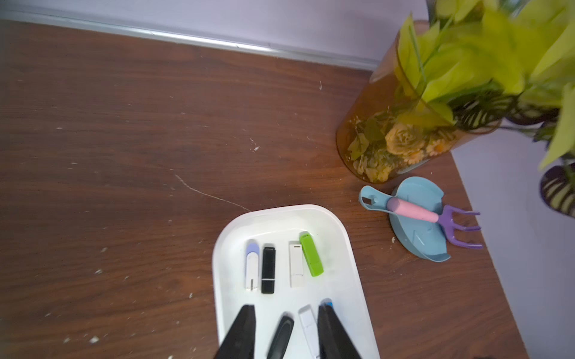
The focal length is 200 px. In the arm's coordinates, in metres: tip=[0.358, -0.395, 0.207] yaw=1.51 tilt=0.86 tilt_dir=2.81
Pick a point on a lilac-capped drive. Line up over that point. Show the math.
Lilac-capped drive: at (252, 267)
Spot straight below the gripper: (245, 283)
Offset right in the image ≈ 0.007 m
Offset up in the image ≈ 0.018 m
Image right, in the arm's axes = (cos(yaw), sin(yaw)) = (cos(1.51), sin(1.51)) = (0.061, 0.998)
Image up, in the arm's axes = (-sin(yaw), cos(yaw)) = (-0.998, 0.061)
Move = offset right × image right + offset up × image up = 0.007 × (0.061, 0.998) + 0.018 × (-0.998, 0.061) = (-0.018, 0.008) m
Goal = tip + move = (0.358, -0.395) + (-0.018, 0.008) = (0.340, -0.387) m
Distance to move = √((-0.018)² + 0.008²) = 0.01970 m
Lined up before the move (within 0.02 m)? 0.01970 < 0.02, so yes
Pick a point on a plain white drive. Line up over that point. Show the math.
Plain white drive: at (296, 264)
Spot straight below the gripper: (245, 283)
Offset right in the image ≈ 0.069 m
Offset up in the image ≈ 0.022 m
Image right, in the arm's axes = (cos(yaw), sin(yaw)) = (cos(1.51), sin(1.51)) = (0.061, 0.998)
Image up, in the arm's axes = (-sin(yaw), cos(yaw)) = (-0.998, 0.061)
Move = offset right × image right + offset up × image up = 0.069 × (0.061, 0.998) + 0.022 × (-0.998, 0.061) = (-0.018, 0.070) m
Goal = tip + move = (0.358, -0.395) + (-0.018, 0.070) = (0.340, -0.325) m
Distance to move = √((-0.018)² + 0.070²) = 0.072 m
Lined up before the move (within 0.02 m)? 0.072 ≥ 0.02, so no
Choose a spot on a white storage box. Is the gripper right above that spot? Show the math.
White storage box: at (219, 254)
Spot straight below the gripper: (245, 283)
Offset right in the image ≈ -0.035 m
Offset up in the image ≈ 0.029 m
Image right, in the arm's axes = (cos(yaw), sin(yaw)) = (cos(1.51), sin(1.51)) = (0.061, 0.998)
Image up, in the arm's axes = (-sin(yaw), cos(yaw)) = (-0.998, 0.061)
Move = offset right × image right + offset up × image up = -0.035 × (0.061, 0.998) + 0.029 × (-0.998, 0.061) = (-0.031, -0.033) m
Goal = tip + move = (0.358, -0.395) + (-0.031, -0.033) = (0.327, -0.428) m
Distance to move = √((-0.031)² + (-0.033)²) = 0.045 m
Lined up (within 0.02 m)? 0.045 ≥ 0.02, so no
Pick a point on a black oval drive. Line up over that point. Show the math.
Black oval drive: at (281, 334)
Spot straight below the gripper: (245, 283)
Offset right in the image ≈ 0.048 m
Offset up in the image ≈ -0.055 m
Image right, in the arm's axes = (cos(yaw), sin(yaw)) = (cos(1.51), sin(1.51)) = (0.061, 0.998)
Image up, in the arm's axes = (-sin(yaw), cos(yaw)) = (-0.998, 0.061)
Move = offset right × image right + offset up × image up = 0.048 × (0.061, 0.998) + (-0.055) × (-0.998, 0.061) = (0.058, 0.045) m
Goal = tip + move = (0.358, -0.395) + (0.058, 0.045) = (0.416, -0.350) m
Distance to move = √(0.058² + 0.045²) = 0.073 m
Lined up before the move (within 0.02 m)? 0.073 ≥ 0.02, so no
